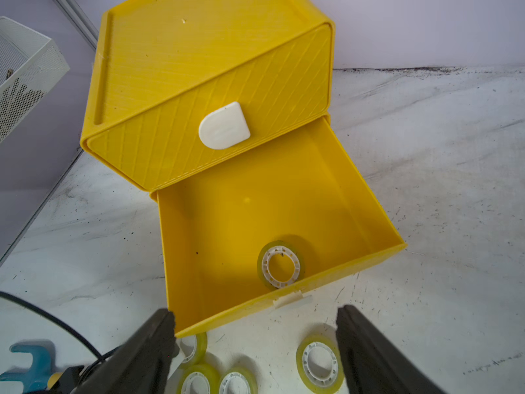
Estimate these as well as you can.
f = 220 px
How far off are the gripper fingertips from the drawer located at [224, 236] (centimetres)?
15.8 cm.
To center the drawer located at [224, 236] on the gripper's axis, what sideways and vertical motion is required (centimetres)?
3.4 cm to the left, 6.6 cm down.
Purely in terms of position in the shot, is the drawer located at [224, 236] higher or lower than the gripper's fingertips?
Higher.
